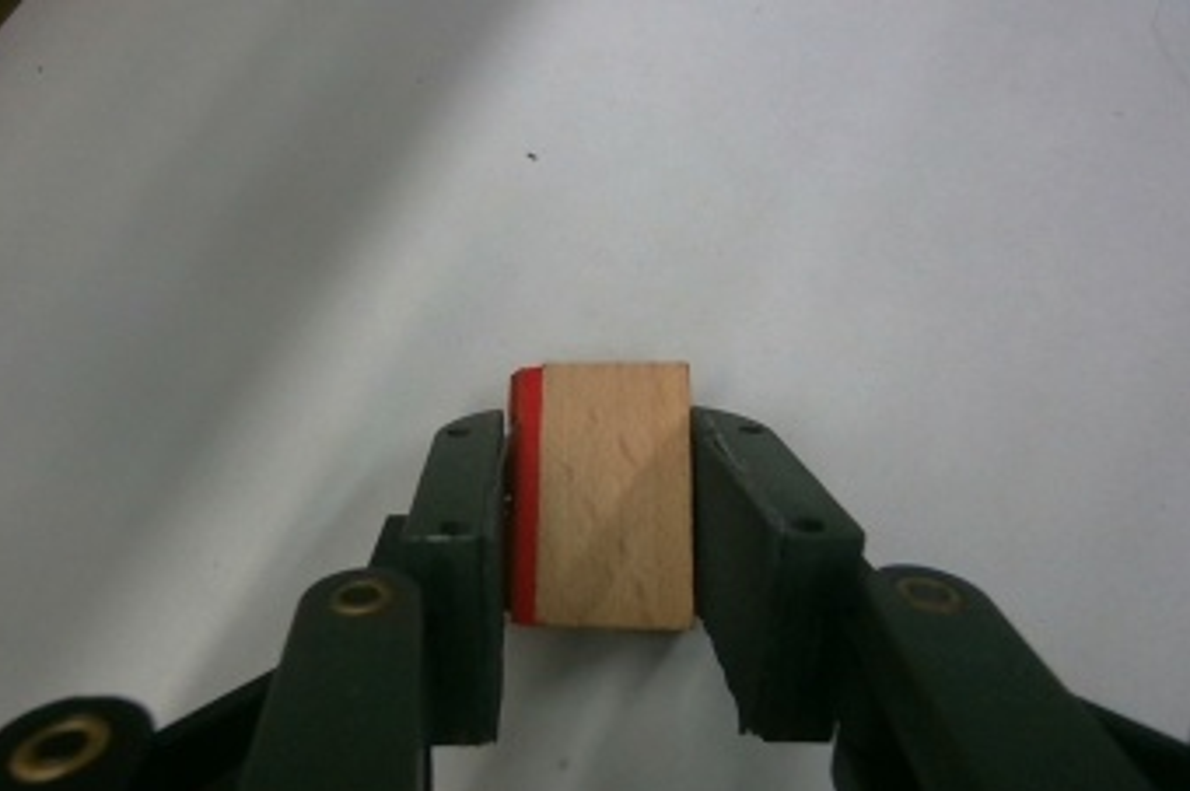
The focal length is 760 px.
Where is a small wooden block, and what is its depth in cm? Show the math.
Position in the image: (600, 491)
Endpoints: (602, 365), (602, 628)
Apparent size = 628 - 365 = 263 px
True size ≈ 3.0 cm
Distance = focal length × true size / apparent size = 760 × 3.0 / 263 = 8.7 cm
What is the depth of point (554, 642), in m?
0.11
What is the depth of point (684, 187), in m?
0.13
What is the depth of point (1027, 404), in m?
0.11
